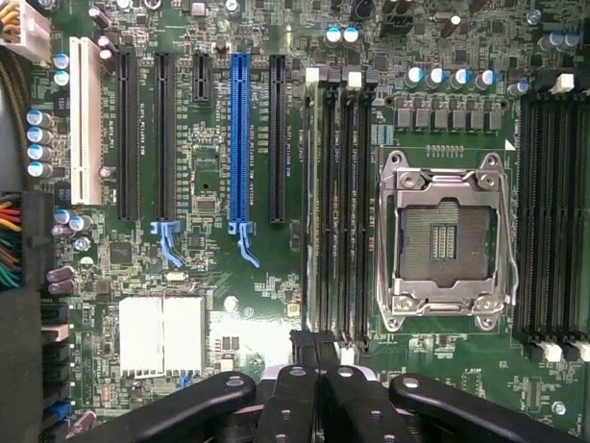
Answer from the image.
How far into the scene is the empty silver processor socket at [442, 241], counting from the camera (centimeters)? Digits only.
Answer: 21.3
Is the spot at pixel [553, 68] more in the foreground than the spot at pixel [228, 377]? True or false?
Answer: False
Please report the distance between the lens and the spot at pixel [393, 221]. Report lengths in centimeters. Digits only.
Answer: 21.3
